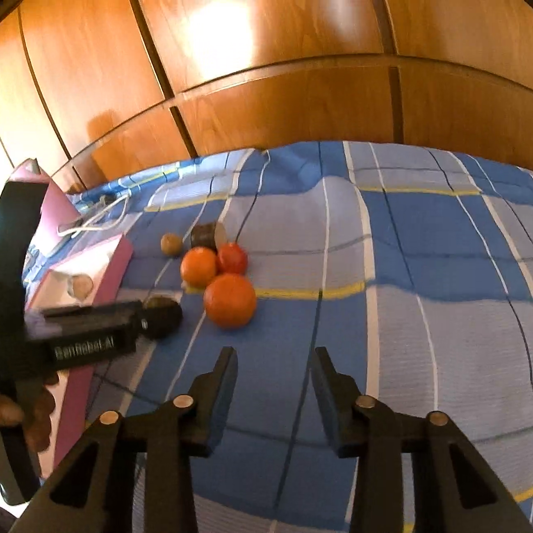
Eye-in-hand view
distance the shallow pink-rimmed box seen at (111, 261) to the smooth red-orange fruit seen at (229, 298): 17.9 cm
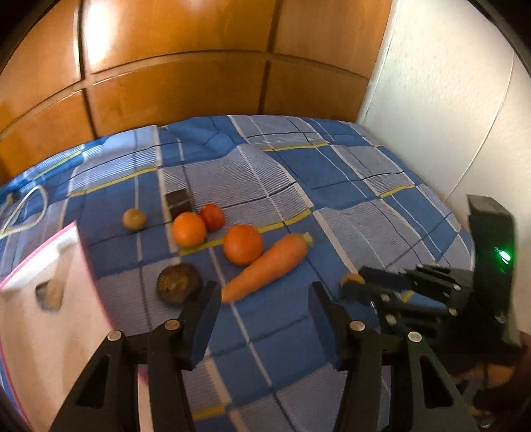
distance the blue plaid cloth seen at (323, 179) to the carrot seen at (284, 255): 18.5 cm
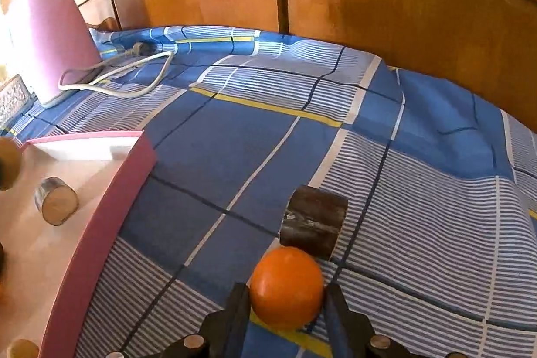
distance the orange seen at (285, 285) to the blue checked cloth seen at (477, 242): 12.8 cm
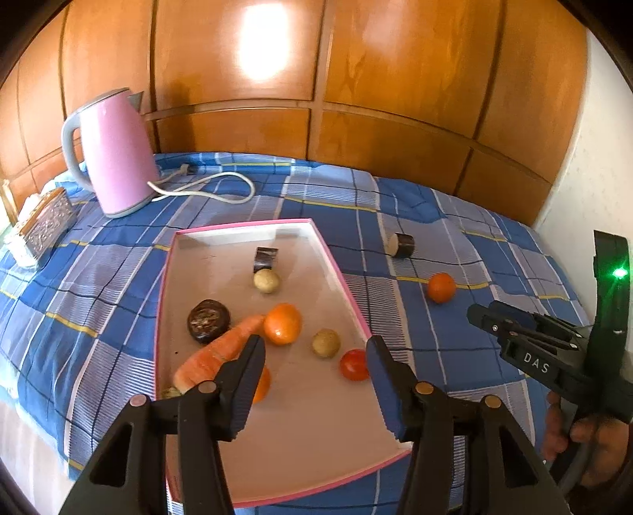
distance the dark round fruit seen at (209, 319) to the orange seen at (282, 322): 6.8 cm
